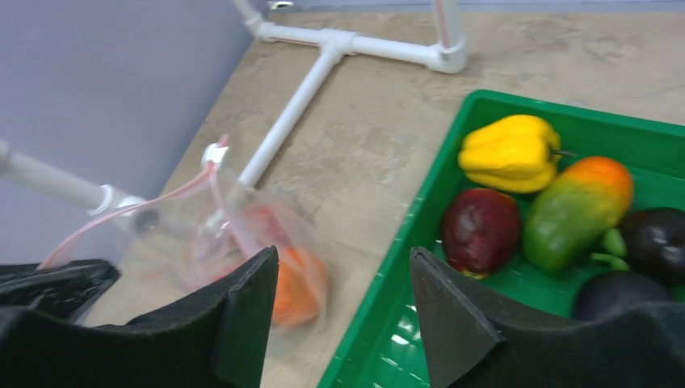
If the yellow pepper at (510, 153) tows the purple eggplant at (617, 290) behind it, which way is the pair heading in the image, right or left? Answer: Left
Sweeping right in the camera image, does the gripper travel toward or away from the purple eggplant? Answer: Toward
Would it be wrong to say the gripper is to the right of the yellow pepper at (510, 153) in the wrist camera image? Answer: Yes
